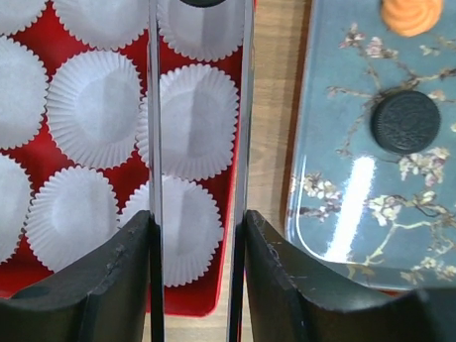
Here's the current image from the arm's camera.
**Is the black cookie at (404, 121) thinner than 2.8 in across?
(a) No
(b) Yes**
(b)

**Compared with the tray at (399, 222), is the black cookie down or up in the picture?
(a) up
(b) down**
(a)

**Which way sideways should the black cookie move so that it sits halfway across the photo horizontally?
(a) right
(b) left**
(b)

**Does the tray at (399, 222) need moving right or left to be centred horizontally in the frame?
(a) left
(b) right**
(a)

